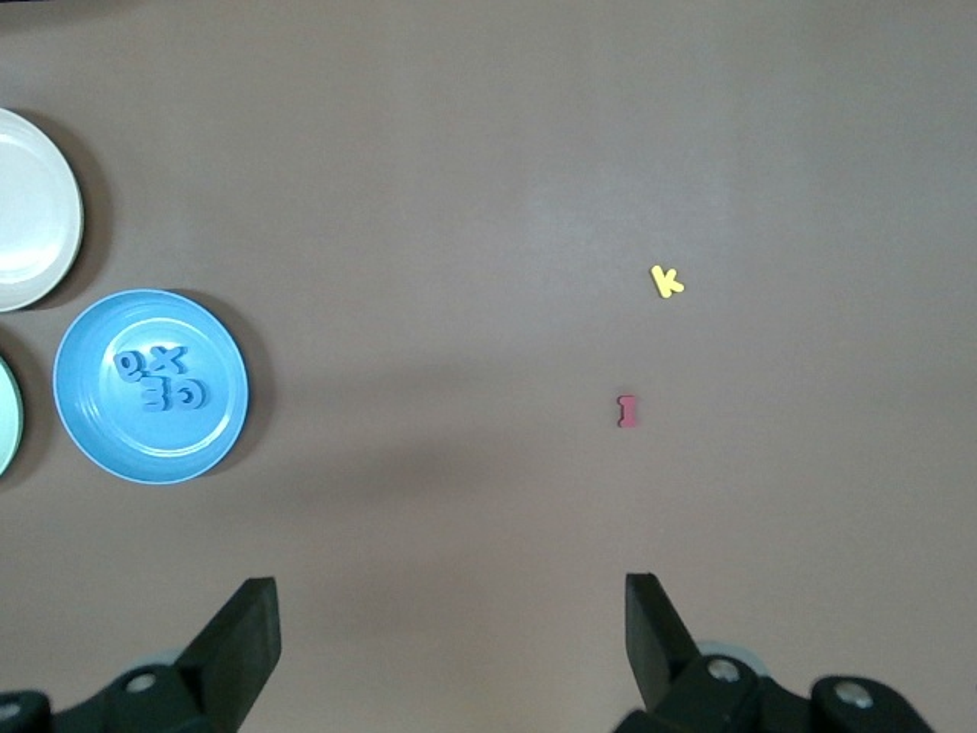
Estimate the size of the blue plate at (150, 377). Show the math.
Actual span ≈ 19.7 cm
Edges: (151, 290), (151, 483)
Apparent span = 483 - 290 = 193 px
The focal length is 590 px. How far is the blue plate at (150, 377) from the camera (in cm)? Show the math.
Depth = focal length × actual span / apparent span = 590 × 19.7 / 193 = 60.2 cm
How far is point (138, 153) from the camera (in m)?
0.59
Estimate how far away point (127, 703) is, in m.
0.10
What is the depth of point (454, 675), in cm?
64.3
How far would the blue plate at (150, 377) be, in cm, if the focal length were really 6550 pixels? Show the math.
Depth = focal length × actual span / apparent span = 6550 × 19.7 / 193 = 668.6 cm
